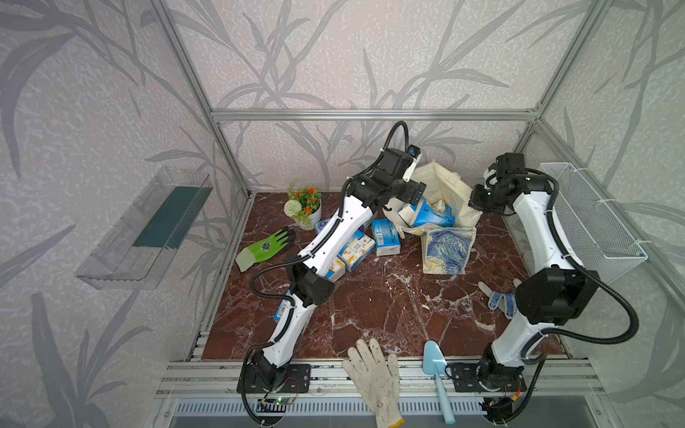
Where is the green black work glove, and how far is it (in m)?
(283, 241), 1.032 m
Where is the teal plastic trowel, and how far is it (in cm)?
(434, 364), 77.4 cm
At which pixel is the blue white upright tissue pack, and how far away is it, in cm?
(386, 236), 97.8 cm
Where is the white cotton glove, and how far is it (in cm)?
(379, 386), 72.2 cm
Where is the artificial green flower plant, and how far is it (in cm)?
(301, 203), 98.9 cm
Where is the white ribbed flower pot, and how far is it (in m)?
(308, 223), 0.967 m
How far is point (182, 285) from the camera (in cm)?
85.0
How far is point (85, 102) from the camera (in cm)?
54.6
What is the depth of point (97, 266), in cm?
57.2
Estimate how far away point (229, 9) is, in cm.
73.8
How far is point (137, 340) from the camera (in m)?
0.67
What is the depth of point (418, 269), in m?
0.98
